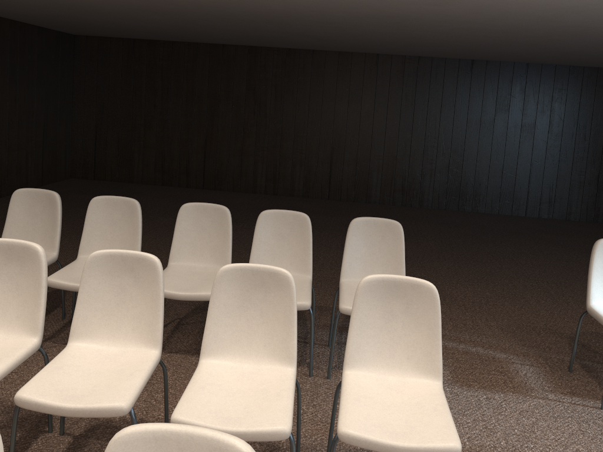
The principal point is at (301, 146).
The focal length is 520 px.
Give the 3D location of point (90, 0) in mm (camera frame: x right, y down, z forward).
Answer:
(-2046, -1414, 5015)

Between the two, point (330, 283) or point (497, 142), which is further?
point (497, 142)

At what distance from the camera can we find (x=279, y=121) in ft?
28.1

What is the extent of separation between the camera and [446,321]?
13.3ft

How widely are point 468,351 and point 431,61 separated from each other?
5.57 m

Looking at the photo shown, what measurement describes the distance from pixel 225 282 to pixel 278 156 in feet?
20.7

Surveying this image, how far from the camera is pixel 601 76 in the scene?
319 inches

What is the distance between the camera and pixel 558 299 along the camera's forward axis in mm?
4707

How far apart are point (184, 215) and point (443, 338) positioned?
2057 millimetres

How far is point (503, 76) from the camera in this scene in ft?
27.0

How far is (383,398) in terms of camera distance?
2135 mm

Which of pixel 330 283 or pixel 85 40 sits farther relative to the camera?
pixel 85 40

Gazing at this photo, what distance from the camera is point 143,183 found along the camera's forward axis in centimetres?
887

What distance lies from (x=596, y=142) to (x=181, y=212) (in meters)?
7.22

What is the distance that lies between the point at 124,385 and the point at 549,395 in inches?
97.4

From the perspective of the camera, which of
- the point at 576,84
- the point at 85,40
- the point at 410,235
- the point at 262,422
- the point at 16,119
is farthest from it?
the point at 85,40

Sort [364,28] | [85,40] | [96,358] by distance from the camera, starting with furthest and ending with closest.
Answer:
1. [85,40]
2. [364,28]
3. [96,358]

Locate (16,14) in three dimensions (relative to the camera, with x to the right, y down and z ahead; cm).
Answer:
(-358, -166, 649)

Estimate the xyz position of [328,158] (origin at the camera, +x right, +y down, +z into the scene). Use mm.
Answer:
(454, 204, 8564)

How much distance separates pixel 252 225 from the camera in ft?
21.7

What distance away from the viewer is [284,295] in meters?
2.32

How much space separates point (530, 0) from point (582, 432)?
8.89 feet

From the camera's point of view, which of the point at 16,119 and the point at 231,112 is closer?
the point at 16,119
